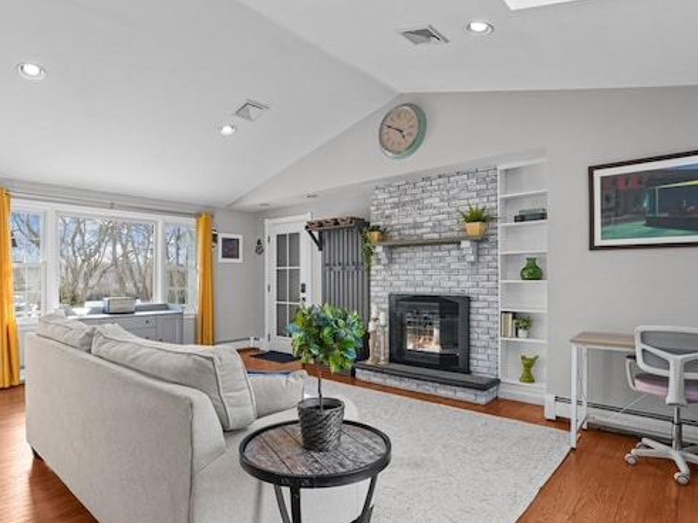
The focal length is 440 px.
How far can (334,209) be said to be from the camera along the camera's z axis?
6.11 metres

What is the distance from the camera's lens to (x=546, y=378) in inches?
155

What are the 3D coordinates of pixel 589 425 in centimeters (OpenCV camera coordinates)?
(193, 133, 358)

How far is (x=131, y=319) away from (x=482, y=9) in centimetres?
484

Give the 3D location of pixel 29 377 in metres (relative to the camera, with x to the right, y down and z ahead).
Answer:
(-2.15, 0.78, 2.78)

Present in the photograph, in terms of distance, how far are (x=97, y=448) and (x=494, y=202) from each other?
3.96 metres

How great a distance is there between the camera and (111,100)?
3.76m

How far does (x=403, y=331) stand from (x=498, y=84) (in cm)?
274

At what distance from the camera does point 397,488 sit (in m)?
2.46

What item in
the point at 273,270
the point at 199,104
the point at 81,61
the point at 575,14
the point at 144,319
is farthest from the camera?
the point at 273,270

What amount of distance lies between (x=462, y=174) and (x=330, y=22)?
2312 millimetres

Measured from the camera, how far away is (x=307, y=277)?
21.1 feet

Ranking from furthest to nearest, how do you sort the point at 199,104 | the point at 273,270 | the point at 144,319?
1. the point at 273,270
2. the point at 144,319
3. the point at 199,104

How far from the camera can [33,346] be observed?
2.73 metres

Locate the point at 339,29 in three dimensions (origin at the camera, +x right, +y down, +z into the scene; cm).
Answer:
(-8, -159, 304)

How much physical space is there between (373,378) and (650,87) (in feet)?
11.9

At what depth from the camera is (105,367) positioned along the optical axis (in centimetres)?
190

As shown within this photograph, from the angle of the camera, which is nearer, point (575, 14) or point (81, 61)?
point (575, 14)

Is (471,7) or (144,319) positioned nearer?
(471,7)

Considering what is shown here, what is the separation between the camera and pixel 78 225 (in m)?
5.36

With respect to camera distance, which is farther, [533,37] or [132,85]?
[132,85]

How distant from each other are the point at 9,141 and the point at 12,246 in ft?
4.30

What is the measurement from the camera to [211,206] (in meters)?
6.72
